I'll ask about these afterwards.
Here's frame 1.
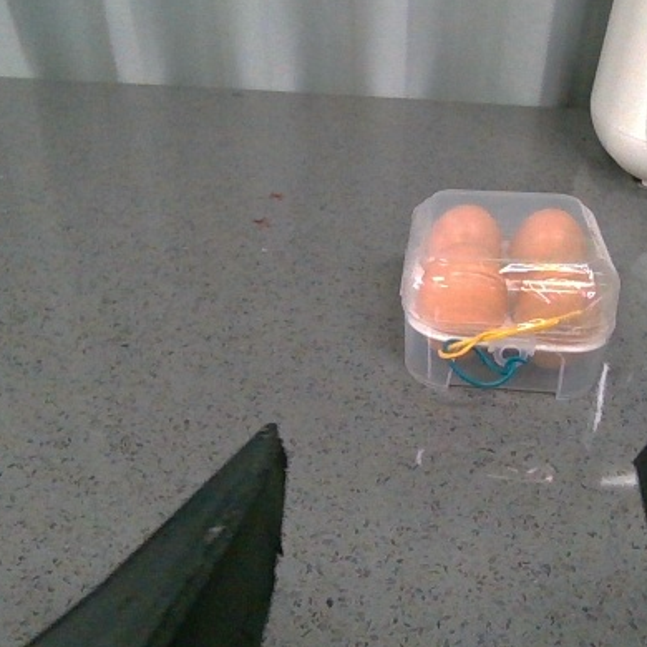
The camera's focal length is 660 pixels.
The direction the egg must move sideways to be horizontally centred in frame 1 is left.
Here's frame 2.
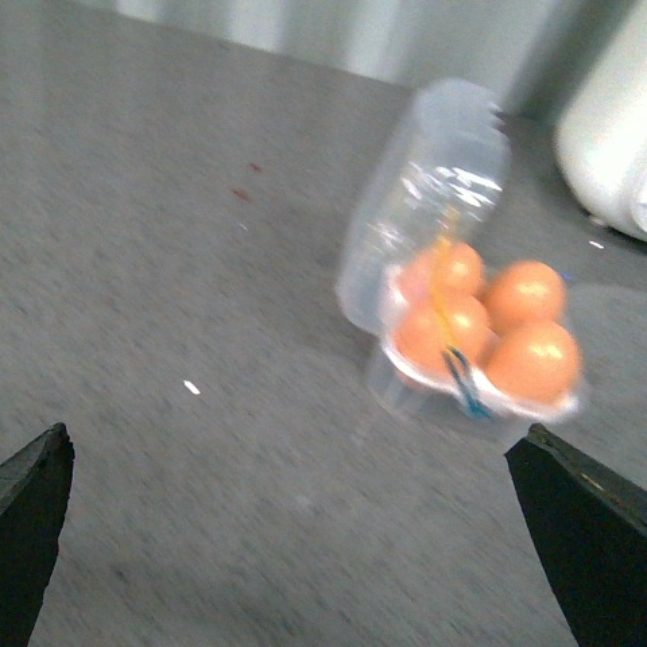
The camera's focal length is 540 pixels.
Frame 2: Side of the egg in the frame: right.
